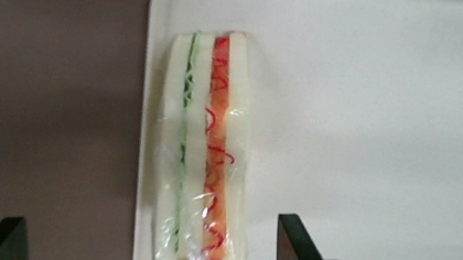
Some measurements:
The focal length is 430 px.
Image up/down needed from the gripper's centerline for the tray near x=405, y=100:
Up
the tray near x=405, y=100 left/right of gripper:
Right
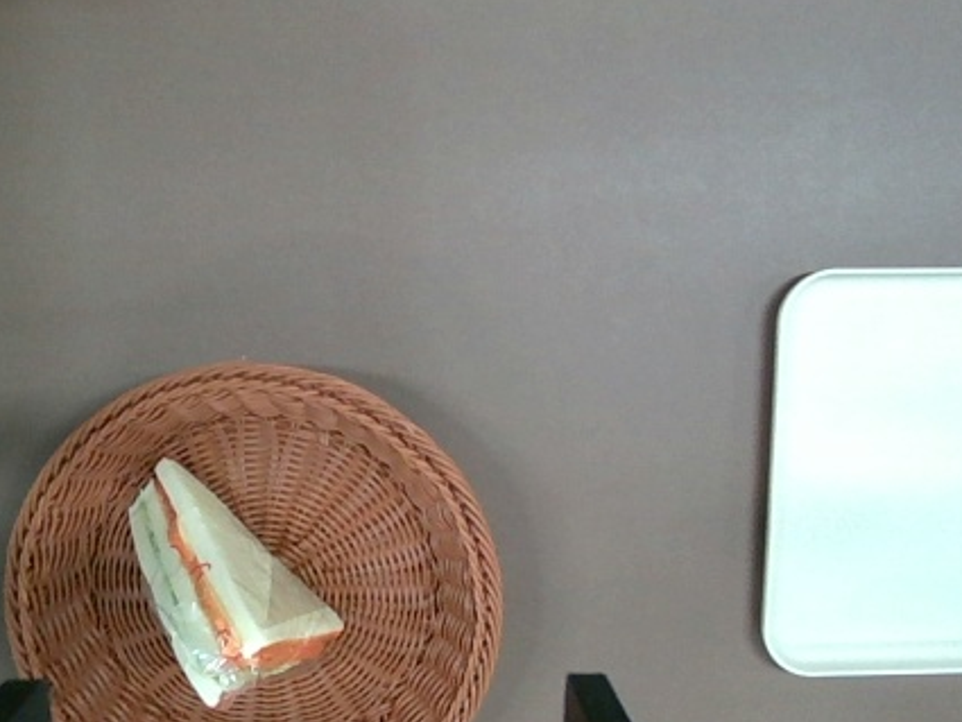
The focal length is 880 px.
the basket near x=333, y=476 left/right of gripper:
Left
